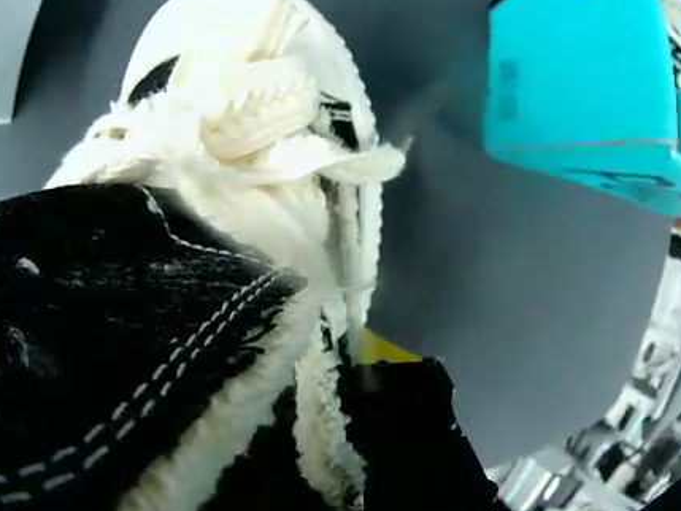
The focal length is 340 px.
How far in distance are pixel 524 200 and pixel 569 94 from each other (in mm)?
121

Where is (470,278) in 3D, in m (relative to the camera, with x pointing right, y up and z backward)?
(0.103, -0.020, -0.254)

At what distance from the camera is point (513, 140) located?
191 mm

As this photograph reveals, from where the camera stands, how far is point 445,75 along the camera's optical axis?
0.212m

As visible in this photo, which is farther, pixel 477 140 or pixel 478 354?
pixel 478 354

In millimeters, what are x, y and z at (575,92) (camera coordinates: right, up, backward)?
(129, 83, -134)

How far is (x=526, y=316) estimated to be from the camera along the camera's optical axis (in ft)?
0.911

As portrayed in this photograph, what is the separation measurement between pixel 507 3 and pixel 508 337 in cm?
28.5

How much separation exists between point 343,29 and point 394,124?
7.7cm

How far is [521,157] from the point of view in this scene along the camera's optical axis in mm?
208

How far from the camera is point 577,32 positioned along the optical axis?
0.122 meters

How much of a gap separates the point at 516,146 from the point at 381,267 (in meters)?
0.124

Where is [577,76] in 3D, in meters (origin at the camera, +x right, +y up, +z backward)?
(0.130, 0.092, -0.130)

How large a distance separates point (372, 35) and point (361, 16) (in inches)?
0.66

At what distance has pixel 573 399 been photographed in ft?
1.122

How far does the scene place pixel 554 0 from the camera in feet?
0.429

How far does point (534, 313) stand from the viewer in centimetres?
27.9

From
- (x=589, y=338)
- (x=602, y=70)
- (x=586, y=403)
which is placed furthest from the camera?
(x=586, y=403)

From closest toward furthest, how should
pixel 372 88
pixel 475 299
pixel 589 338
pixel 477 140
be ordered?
1. pixel 372 88
2. pixel 477 140
3. pixel 475 299
4. pixel 589 338

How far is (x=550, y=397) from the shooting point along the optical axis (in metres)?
0.324

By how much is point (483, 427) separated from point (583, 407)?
0.205m

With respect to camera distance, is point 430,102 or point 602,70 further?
point 430,102
